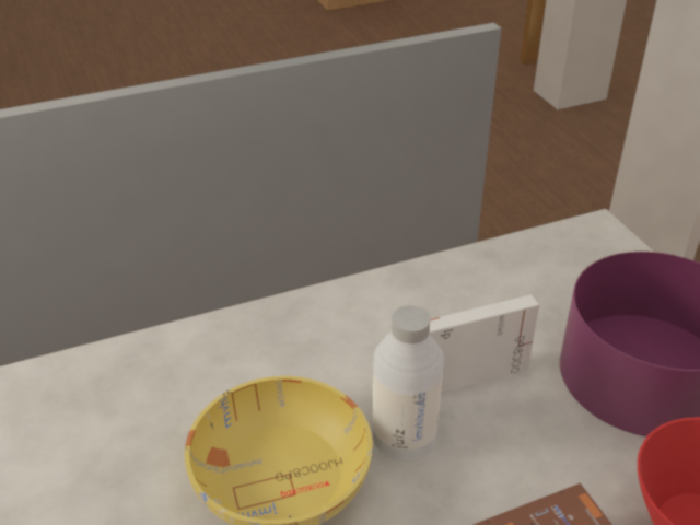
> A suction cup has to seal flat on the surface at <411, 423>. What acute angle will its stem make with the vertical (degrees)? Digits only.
90
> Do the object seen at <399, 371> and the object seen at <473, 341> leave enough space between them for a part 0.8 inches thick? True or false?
false
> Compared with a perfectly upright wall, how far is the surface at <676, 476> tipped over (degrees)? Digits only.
25
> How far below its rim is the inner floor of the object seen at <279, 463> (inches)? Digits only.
1.4
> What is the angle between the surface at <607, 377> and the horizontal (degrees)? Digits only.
90
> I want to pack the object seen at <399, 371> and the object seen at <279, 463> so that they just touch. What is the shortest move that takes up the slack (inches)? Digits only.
0.4
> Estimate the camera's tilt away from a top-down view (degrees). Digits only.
52
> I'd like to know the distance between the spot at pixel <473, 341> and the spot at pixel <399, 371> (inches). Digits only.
4.6
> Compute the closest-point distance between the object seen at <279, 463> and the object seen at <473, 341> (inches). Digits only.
2.4
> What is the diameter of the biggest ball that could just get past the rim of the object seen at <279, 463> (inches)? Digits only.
5.6
